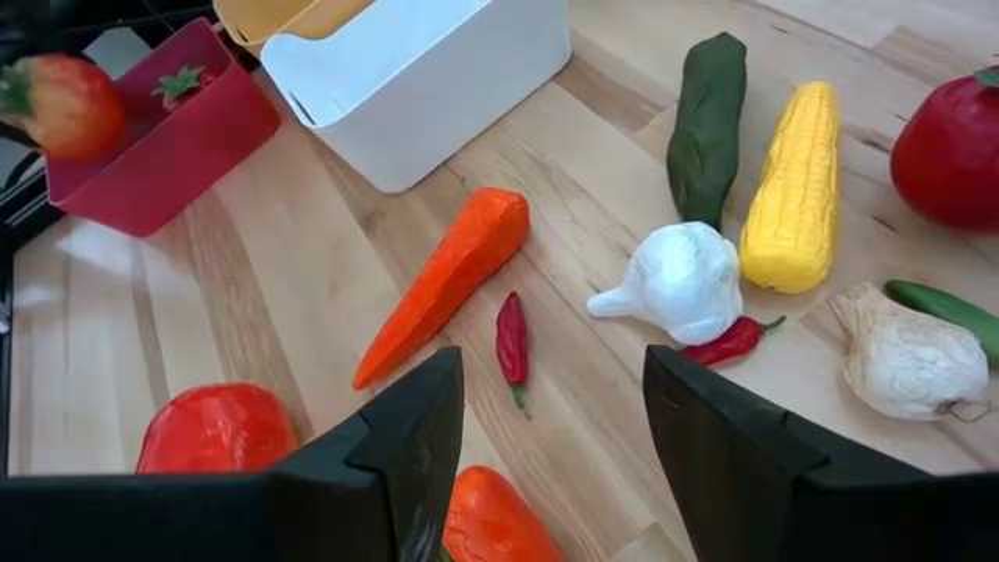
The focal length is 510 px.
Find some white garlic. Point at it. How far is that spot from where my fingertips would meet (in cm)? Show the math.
Where the fingertips would meet: at (555, 371), depth ~ 10.9 cm
White garlic: at (678, 281), depth ~ 21.2 cm
Ahead = object depth - fingertip depth = 21.2 - 10.9 = 10.3 cm
Right of the fingertips ~ 6.1 cm
Down from the fingertips ~ -2.0 cm
Straight-line distance = sqrt(ahead**2 + right**2 + down**2) = sqrt(10.3**2 + 6.1**2 + (-2.0)**2) = 12.1 cm
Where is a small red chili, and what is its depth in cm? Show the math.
Position in the image: (511, 337)
Edge pixels: (509, 294), (513, 395)
Size in the image = sqrt((513 - 509)**2 + (395 - 294)**2) = 101 px
Physical size ~ 5.6 cm
Depth = focal length * physical size / size in the image = 510 * 5.6 / 101 = 28.3 cm
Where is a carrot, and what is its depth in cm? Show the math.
Position in the image: (445, 281)
Edge pixels: (375, 381), (517, 192)
Size in the image = sqrt((517 - 375)**2 + (381 - 192)**2) = 236 px
Physical size ~ 13.7 cm
Depth = focal length * physical size / size in the image = 510 * 13.7 / 236 = 29.6 cm
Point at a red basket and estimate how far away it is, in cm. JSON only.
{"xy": [172, 141], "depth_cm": 41.6}
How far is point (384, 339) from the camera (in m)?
0.293
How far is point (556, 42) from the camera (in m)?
0.350
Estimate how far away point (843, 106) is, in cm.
28.2
